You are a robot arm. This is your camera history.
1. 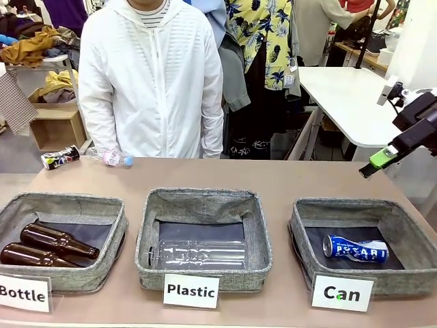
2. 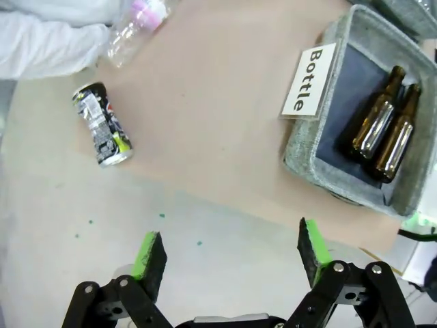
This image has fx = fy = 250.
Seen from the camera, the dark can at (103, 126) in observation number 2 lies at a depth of 11.6 inches.
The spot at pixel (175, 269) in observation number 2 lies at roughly 49.5 inches from the camera.
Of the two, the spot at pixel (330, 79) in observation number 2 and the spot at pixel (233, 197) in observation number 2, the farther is the spot at pixel (233, 197) in observation number 2.
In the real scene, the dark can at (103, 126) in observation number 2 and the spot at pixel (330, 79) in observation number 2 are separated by 11.5 inches, point to point.
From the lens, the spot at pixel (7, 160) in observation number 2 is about 44.9 inches away.
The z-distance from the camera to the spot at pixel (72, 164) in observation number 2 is 46.4 inches.
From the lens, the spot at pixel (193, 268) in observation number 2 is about 49.7 inches away.
